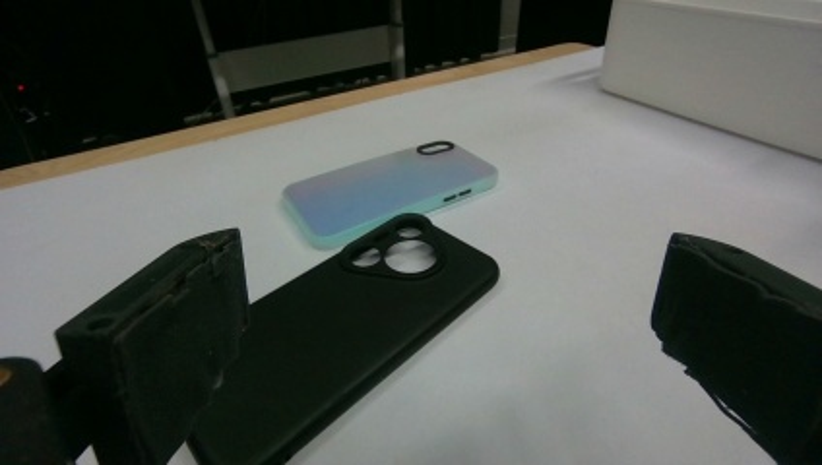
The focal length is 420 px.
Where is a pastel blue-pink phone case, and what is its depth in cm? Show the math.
Location: (388, 190)
Edges: (294, 223), (483, 160)
Apparent span = √((483 − 294)² + (223 − 160)²) = 199 px
True span ≈ 14.8 cm
Distance from the camera = focal length × true span ÷ apparent span = 420 × 14.8 ÷ 199 = 31.2 cm
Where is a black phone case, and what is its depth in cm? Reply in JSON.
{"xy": [359, 328], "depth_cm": 19.7}
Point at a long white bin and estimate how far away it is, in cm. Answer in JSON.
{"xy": [716, 78], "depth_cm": 36.1}
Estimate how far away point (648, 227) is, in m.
0.268
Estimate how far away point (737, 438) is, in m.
0.163
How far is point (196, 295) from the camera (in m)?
0.071
